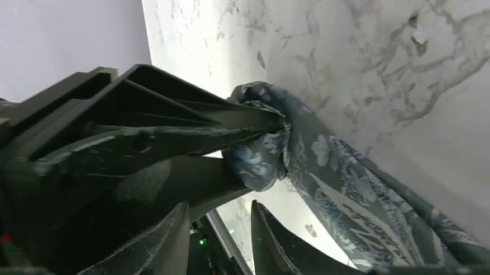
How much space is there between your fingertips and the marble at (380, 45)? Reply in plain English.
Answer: The distance from the fingertips to the marble at (380, 45) is 3.6 inches.
